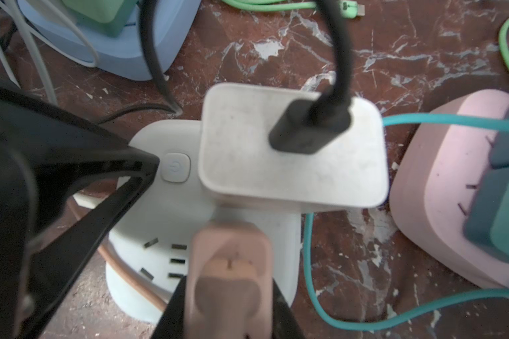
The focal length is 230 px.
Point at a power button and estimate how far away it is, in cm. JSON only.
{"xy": [177, 167], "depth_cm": 11.9}
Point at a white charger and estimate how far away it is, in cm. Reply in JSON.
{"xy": [241, 170], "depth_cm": 6.3}
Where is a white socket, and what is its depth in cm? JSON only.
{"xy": [154, 226], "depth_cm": 11.5}
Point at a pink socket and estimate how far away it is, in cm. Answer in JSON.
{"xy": [437, 181], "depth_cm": 12.4}
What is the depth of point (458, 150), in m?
0.127
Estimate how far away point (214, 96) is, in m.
0.068
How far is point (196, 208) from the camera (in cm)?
11.7
